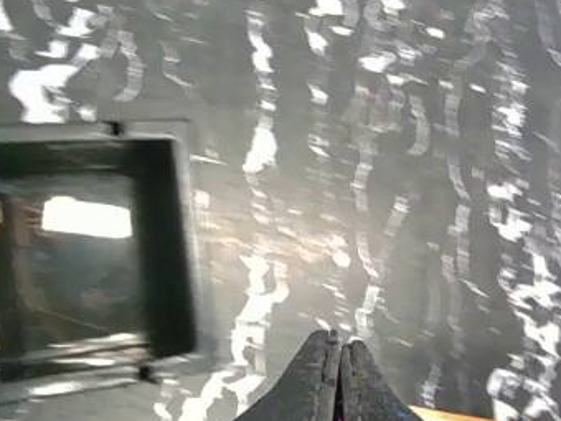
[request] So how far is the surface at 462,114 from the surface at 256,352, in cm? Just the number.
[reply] 21.8
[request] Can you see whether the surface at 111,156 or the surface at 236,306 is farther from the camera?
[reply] surface at 236,306
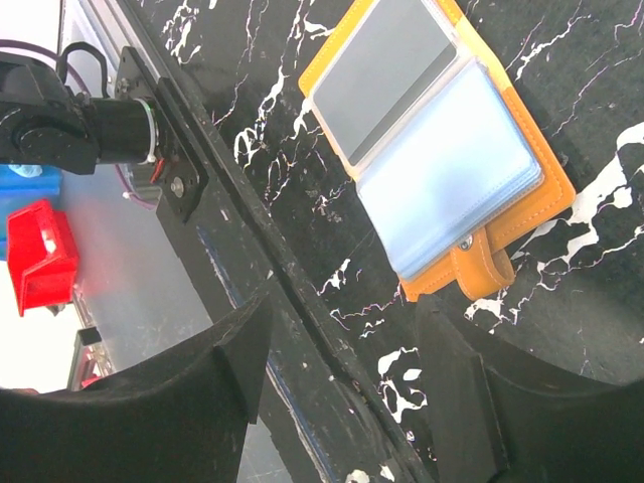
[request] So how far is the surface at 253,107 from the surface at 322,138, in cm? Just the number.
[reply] 8.0
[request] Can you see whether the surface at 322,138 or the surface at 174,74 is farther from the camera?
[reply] surface at 174,74
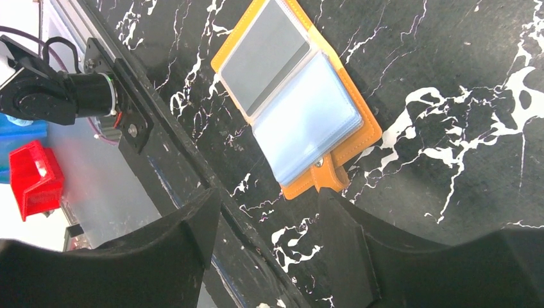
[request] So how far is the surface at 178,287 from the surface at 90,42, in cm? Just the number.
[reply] 49.5
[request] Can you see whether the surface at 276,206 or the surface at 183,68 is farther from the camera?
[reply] surface at 183,68
